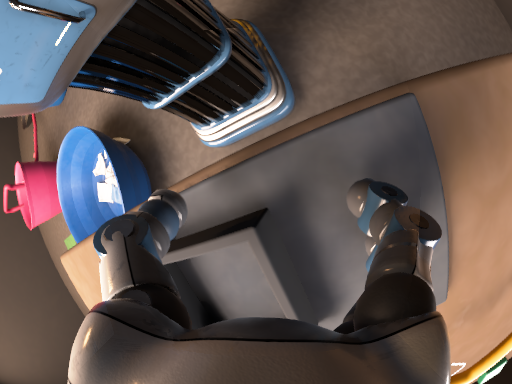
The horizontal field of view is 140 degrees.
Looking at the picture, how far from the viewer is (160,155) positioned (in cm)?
113.4

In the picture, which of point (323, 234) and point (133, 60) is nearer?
point (323, 234)

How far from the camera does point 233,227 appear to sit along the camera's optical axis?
0.395ft

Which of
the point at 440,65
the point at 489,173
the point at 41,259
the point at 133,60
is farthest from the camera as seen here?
the point at 41,259

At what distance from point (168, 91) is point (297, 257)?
0.495 meters

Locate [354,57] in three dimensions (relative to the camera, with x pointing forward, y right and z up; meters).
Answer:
(0.754, 0.455, 0.621)

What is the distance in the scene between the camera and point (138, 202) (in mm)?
961

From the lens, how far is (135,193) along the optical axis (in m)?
0.929

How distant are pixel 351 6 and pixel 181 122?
110.5 centimetres

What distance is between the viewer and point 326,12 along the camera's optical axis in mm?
722

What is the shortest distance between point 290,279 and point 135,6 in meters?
0.378

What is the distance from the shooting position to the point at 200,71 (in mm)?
429

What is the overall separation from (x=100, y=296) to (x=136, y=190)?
0.771 metres

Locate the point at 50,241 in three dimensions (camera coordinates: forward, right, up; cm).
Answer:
(213.8, -330.3, -79.6)

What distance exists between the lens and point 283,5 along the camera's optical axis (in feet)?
2.503

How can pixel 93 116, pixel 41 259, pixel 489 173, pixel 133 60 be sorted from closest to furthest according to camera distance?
pixel 489 173 → pixel 133 60 → pixel 93 116 → pixel 41 259

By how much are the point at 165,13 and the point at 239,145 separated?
76.0 cm

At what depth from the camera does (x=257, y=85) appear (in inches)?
26.05

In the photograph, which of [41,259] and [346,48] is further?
[41,259]

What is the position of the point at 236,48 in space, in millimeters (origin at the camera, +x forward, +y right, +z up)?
(479, -53, 393)

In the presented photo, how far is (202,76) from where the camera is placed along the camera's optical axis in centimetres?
44.2

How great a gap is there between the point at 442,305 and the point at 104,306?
0.253 m

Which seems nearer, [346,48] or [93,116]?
[346,48]
